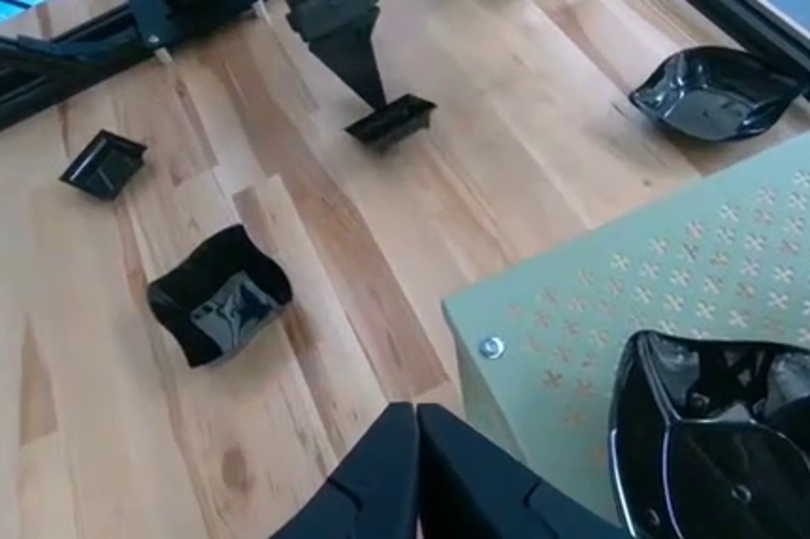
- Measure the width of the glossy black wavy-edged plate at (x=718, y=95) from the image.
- 8.4 centimetres.
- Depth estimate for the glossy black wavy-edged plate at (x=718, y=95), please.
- 42.8 centimetres.
